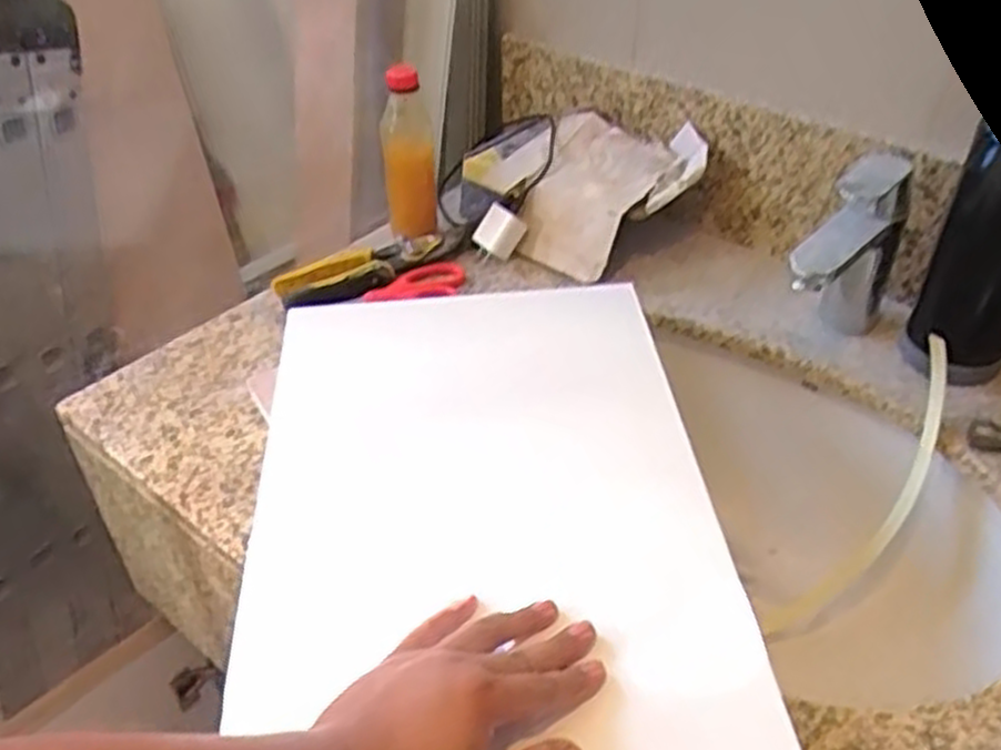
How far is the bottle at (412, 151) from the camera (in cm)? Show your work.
Endpoints: (400, 62), (417, 238)
Actual size ≈ 17.4 cm
Apparent size = √((417 − 400)² + (238 − 62)²) = 177 px
Focal length ≈ 870 px
Distance = focal length × actual size ÷ apparent size = 870 × 17.4 ÷ 177 = 85.5 cm
